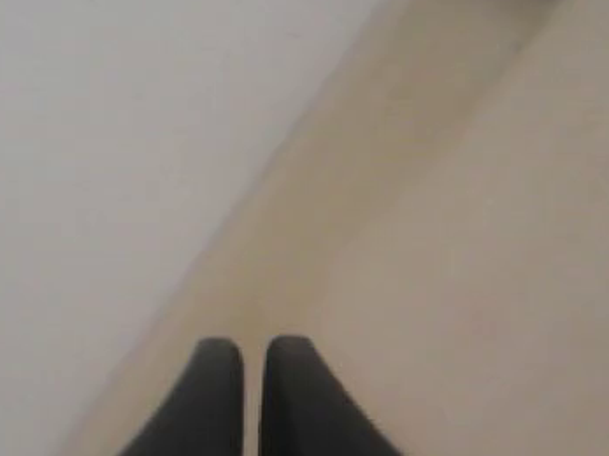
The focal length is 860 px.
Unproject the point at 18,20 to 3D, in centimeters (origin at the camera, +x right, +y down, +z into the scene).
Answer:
(-14.2, -10.3, 42.0)

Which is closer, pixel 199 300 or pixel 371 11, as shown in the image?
pixel 371 11

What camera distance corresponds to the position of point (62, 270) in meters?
0.52

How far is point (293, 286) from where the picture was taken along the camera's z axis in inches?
21.23

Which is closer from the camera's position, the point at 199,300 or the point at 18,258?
the point at 18,258

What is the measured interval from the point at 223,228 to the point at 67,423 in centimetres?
17.8

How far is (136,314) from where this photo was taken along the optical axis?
58.0 centimetres

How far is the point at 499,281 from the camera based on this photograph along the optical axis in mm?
445

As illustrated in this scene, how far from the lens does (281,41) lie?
0.52 meters

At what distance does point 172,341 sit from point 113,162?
15.7cm

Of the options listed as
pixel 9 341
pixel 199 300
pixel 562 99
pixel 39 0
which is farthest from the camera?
pixel 199 300

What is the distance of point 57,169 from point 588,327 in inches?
11.41

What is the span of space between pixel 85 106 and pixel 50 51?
39 millimetres

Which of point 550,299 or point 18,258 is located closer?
point 550,299

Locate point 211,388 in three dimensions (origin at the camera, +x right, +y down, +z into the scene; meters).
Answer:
(-0.011, 0.018, 0.098)

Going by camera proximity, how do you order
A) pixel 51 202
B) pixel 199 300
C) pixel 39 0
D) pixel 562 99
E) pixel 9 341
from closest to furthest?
pixel 39 0 → pixel 562 99 → pixel 51 202 → pixel 9 341 → pixel 199 300

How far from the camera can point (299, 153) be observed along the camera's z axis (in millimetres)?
571

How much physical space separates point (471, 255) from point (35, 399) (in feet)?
1.00

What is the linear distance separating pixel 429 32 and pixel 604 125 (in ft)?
0.45

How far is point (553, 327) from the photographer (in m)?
0.42

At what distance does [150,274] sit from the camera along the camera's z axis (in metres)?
0.57

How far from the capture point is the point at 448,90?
1.649 ft

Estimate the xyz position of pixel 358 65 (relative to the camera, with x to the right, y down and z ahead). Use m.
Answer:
(0.035, -0.105, 0.558)
